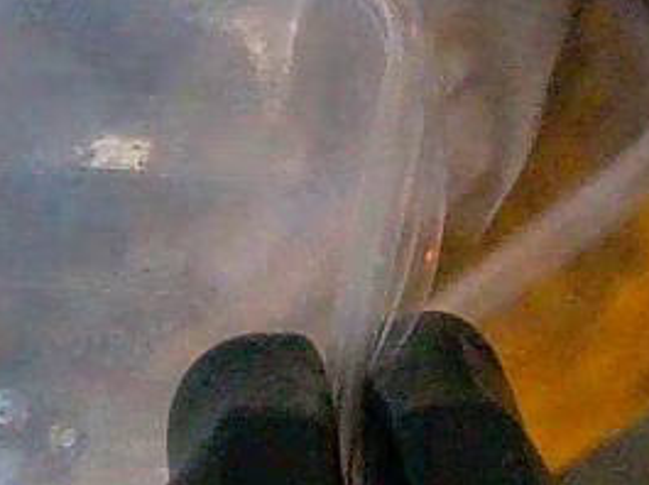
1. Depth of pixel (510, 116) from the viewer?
Approximately 6.4 inches.
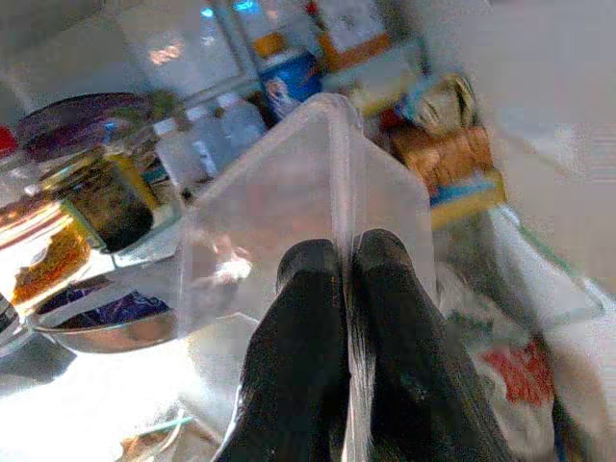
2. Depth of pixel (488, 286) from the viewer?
Approximately 13.4 inches.
